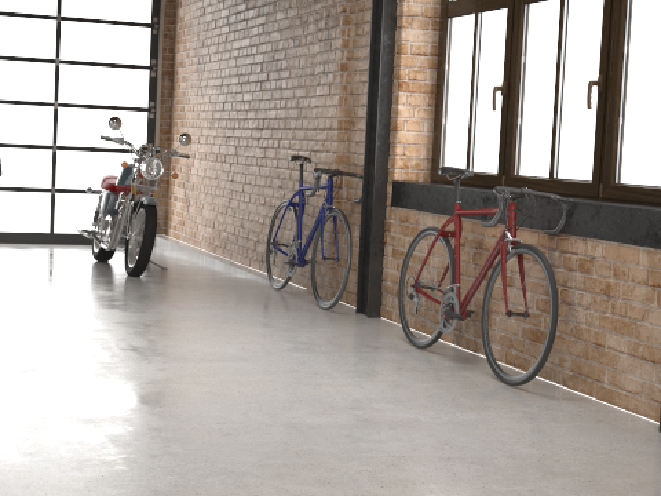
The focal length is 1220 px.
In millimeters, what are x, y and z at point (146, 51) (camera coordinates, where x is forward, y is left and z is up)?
(13753, 2082, 2222)

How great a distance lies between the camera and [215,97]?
12.1m

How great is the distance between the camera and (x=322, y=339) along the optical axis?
7.09 meters

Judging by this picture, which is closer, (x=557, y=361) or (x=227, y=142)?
(x=557, y=361)

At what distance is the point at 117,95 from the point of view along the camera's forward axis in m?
13.7

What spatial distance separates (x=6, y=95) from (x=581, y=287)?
29.5 ft

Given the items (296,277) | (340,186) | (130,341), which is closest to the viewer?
(130,341)

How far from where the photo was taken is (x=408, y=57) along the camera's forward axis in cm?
790

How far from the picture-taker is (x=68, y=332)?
687cm

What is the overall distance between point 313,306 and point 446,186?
1682 mm

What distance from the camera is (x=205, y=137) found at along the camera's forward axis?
1238cm

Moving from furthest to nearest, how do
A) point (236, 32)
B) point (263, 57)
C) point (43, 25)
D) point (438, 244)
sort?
point (43, 25) → point (236, 32) → point (263, 57) → point (438, 244)

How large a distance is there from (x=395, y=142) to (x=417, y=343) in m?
1.58

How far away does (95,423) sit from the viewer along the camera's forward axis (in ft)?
15.6

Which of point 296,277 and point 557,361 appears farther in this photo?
point 296,277

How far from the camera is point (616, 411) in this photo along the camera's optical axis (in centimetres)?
550

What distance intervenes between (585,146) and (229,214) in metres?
5.69

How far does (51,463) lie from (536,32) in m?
3.92

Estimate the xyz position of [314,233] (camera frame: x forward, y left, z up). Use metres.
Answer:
(8.73, 0.11, 0.10)

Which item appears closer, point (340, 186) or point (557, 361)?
point (557, 361)

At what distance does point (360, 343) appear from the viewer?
7.02 meters

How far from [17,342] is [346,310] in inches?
103

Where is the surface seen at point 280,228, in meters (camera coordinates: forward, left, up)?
(10.11, 0.42, 0.17)
